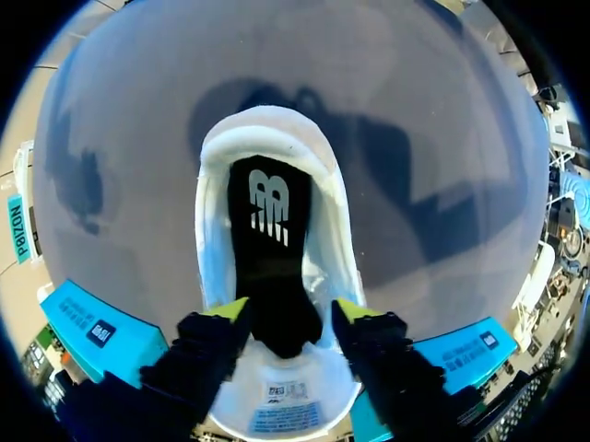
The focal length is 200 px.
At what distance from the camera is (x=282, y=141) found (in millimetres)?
67

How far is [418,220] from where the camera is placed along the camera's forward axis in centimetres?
18.7

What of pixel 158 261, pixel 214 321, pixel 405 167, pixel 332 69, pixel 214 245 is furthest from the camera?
pixel 158 261

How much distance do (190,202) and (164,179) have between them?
0.136 feet

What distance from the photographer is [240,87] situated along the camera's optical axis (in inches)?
5.77

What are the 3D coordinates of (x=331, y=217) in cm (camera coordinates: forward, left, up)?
(9.7, -1.9, 0.4)

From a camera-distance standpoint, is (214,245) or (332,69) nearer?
(214,245)

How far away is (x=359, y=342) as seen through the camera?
0.223 feet

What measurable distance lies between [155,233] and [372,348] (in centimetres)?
23.5

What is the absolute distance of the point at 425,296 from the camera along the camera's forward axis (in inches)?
8.69

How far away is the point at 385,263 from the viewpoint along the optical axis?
0.662 feet

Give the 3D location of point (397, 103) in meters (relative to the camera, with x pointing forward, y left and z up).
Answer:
(0.150, -0.107, 0.126)

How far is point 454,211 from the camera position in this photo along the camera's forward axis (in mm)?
184

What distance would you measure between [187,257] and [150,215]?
0.067 m

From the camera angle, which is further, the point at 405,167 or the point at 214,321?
the point at 405,167

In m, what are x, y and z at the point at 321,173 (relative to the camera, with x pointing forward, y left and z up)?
(0.081, -0.012, 0.022)

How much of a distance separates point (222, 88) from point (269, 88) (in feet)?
0.154

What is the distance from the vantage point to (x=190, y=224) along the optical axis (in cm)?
18.6

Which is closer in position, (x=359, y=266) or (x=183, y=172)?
(x=183, y=172)

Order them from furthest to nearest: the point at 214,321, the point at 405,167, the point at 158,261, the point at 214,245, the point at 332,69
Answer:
the point at 158,261 → the point at 405,167 → the point at 332,69 → the point at 214,245 → the point at 214,321

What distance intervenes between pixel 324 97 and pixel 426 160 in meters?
0.126

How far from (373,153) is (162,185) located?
219 millimetres

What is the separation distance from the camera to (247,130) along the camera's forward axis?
0.216ft
